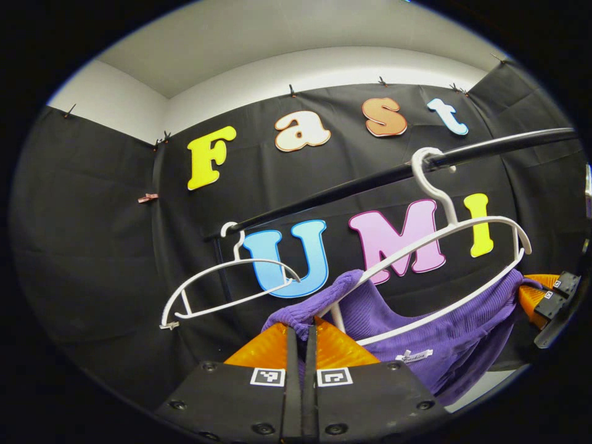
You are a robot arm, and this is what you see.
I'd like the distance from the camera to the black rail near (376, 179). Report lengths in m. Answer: About 0.210 meters.
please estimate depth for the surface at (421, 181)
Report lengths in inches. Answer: About 6.5 inches.
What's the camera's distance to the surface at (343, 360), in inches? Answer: About 3.0 inches.
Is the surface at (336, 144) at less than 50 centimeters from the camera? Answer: No.
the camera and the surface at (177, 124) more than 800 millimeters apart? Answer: Yes.
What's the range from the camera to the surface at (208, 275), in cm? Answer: About 78.4 centimeters.
